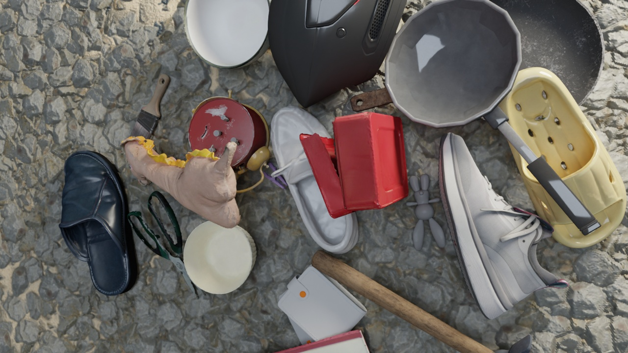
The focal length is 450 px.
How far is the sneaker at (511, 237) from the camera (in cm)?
61.9
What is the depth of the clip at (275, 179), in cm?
73.4
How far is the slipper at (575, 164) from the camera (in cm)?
58.5
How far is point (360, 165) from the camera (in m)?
0.57
